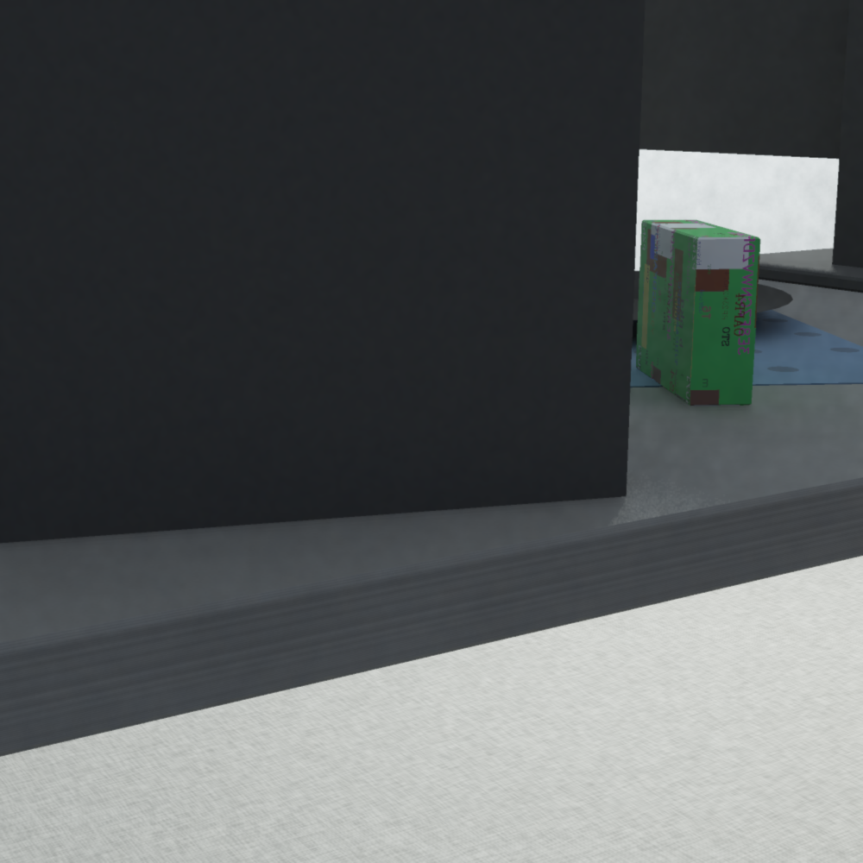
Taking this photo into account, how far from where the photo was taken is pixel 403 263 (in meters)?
0.46

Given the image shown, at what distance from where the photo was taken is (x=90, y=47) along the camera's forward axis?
0.42m

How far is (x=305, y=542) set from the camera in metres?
0.45

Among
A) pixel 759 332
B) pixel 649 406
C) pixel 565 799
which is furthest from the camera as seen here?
pixel 565 799

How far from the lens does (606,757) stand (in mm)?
1923

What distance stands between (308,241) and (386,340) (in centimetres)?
3.9

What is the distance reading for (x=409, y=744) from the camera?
1.96m

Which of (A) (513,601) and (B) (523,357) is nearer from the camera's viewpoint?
(A) (513,601)

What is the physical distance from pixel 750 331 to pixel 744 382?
0.072 ft

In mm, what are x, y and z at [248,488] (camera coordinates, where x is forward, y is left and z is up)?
(459, 56, -18)

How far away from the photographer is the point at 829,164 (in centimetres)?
343.7

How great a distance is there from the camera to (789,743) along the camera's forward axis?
6.461 feet

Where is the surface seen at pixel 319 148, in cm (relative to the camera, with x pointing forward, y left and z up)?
(44.3, 3.3, 8.3)

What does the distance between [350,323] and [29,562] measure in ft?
0.39

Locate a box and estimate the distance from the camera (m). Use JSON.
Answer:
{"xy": [698, 310], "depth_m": 0.634}

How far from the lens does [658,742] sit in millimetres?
1968

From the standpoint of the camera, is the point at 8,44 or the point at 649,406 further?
the point at 649,406

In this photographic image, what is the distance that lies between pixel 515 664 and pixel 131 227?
1.86 m
